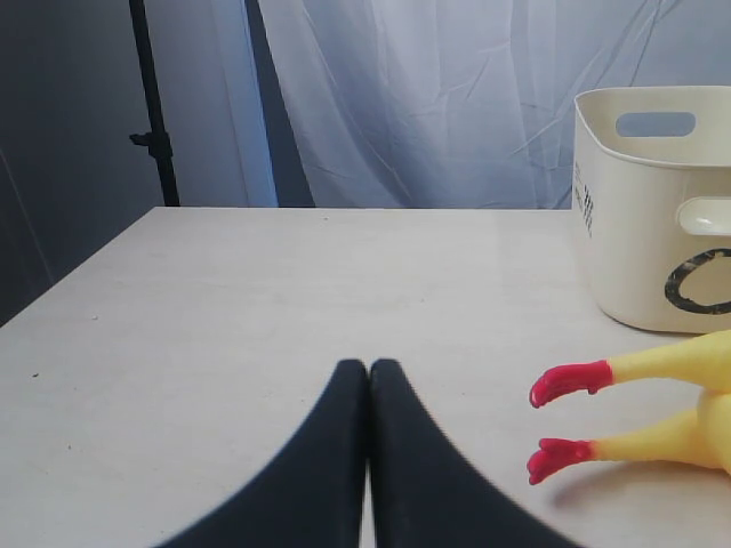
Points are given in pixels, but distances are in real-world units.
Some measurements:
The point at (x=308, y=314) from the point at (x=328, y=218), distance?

~212 millimeters.

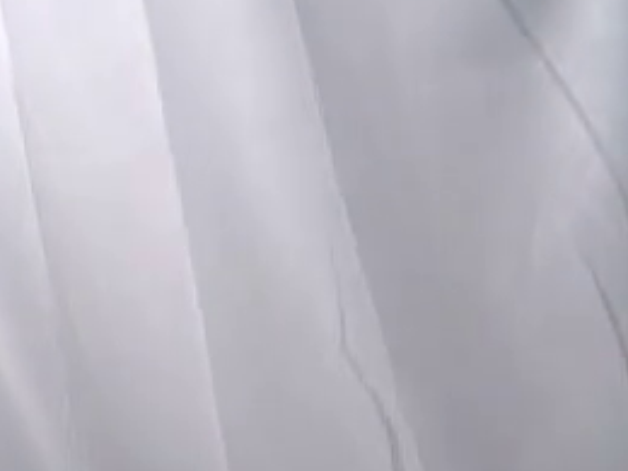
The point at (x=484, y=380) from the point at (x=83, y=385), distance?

~298 millimeters.

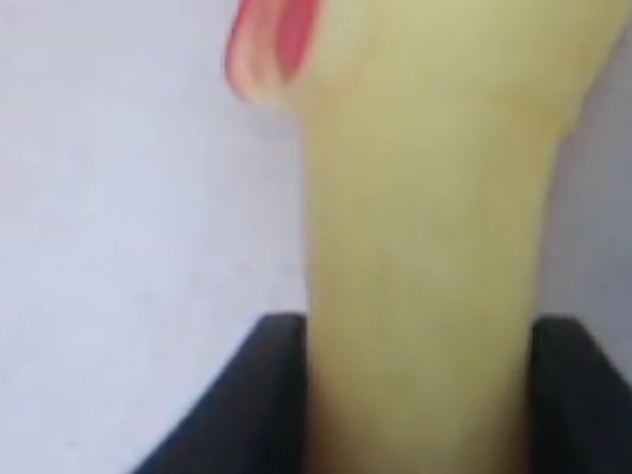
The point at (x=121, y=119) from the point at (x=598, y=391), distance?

~84 millimeters.

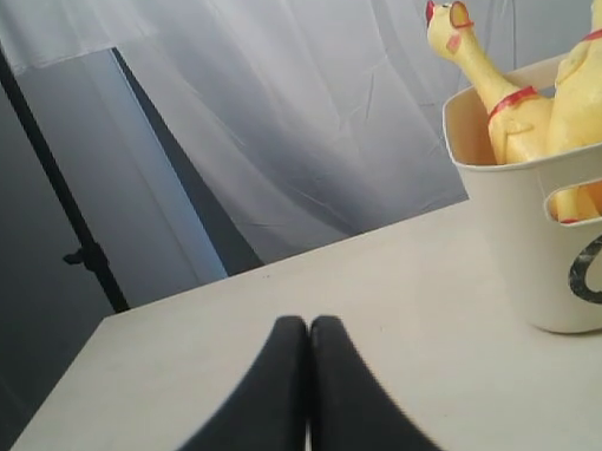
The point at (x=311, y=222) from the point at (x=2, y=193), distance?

~648 millimeters.

